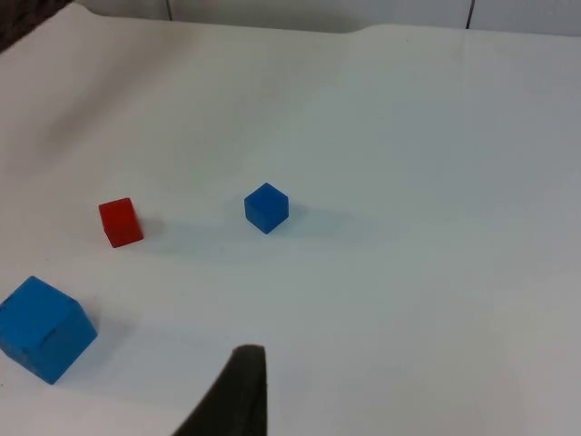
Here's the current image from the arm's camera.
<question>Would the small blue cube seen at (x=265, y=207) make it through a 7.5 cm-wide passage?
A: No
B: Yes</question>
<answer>B</answer>
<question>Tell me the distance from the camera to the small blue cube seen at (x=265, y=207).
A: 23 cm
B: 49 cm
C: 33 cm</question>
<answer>B</answer>
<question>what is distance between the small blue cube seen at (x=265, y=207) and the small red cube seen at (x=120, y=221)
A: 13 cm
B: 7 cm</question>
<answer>A</answer>
